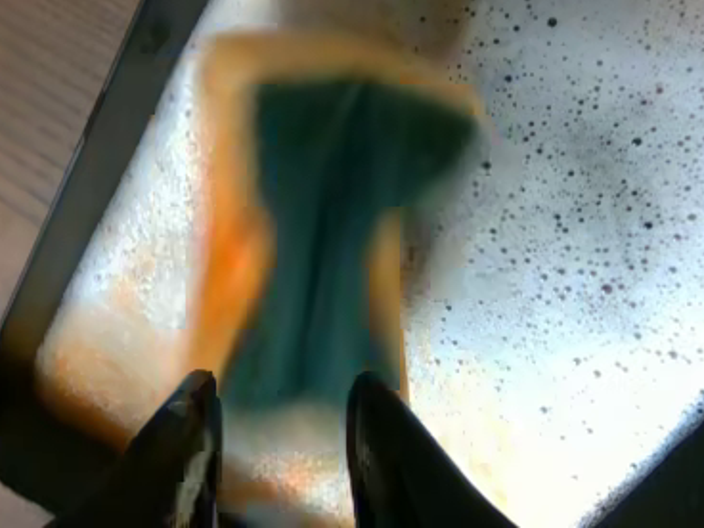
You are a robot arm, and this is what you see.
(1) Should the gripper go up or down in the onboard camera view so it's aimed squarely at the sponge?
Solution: Up.
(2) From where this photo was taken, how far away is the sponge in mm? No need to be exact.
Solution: 154 mm.
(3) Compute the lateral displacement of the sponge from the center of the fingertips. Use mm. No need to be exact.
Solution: 15 mm to the right.
